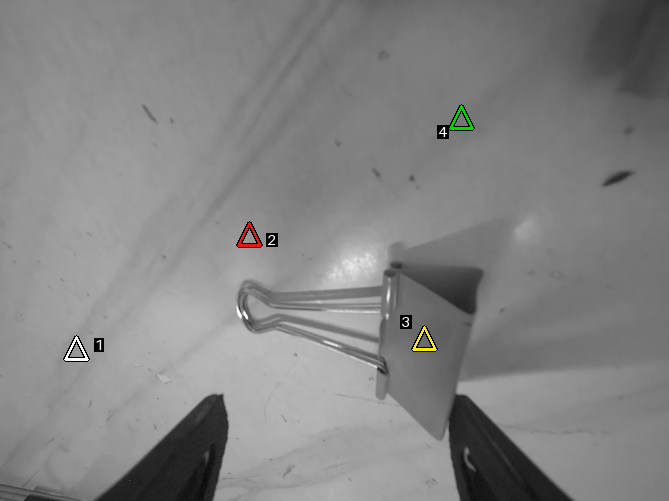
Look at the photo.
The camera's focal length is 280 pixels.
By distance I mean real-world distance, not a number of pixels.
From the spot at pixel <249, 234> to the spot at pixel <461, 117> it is 6.5 centimeters.
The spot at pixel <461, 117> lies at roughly 6.0 centimeters from the camera.
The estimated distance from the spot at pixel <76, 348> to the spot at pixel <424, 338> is 18.0 centimeters.
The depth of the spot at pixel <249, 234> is 8.8 centimeters.
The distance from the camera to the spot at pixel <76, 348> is 15.2 centimeters.
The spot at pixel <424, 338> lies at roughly 8.4 centimeters from the camera.
